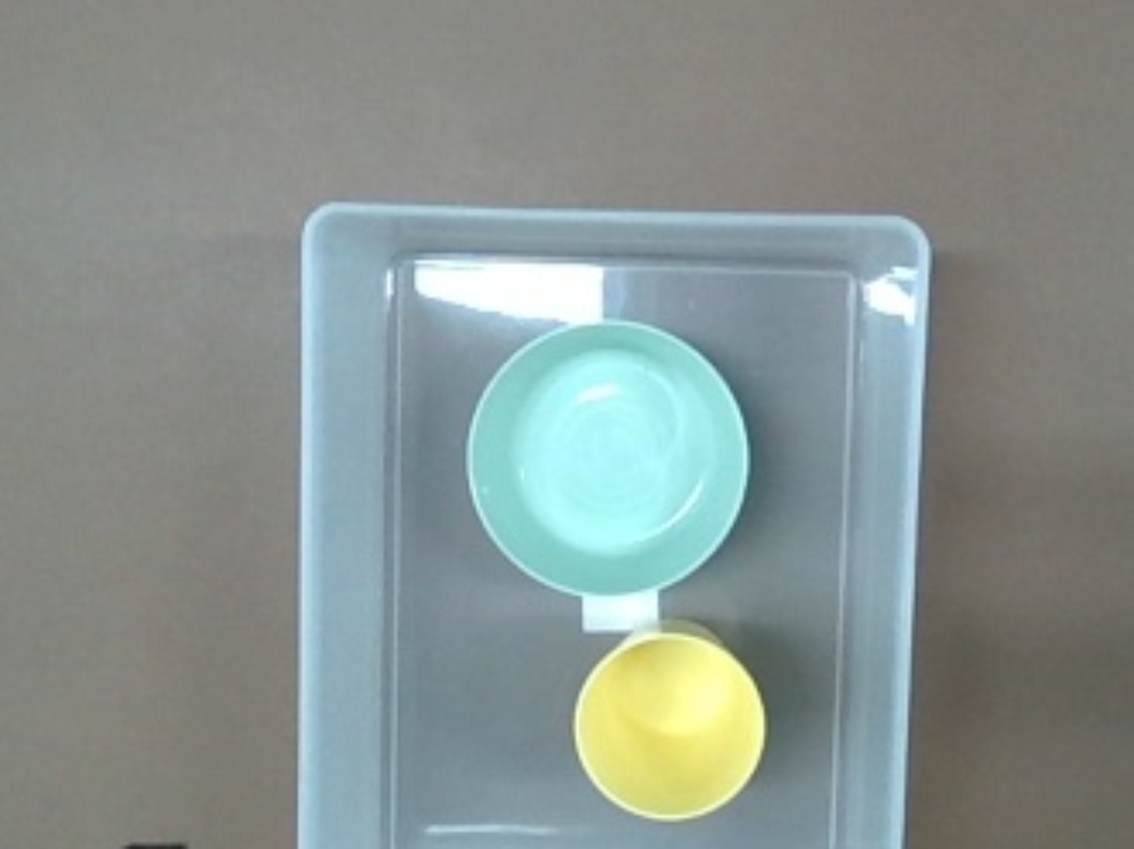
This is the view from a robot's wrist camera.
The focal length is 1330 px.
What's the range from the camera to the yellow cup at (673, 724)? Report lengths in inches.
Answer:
23.0 in
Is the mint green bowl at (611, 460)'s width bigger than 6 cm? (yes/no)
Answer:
Yes
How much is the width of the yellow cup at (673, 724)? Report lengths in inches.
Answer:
3.2 in
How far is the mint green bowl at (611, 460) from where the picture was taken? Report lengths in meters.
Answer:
0.618 m
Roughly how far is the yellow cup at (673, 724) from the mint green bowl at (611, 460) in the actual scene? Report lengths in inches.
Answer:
4.9 in
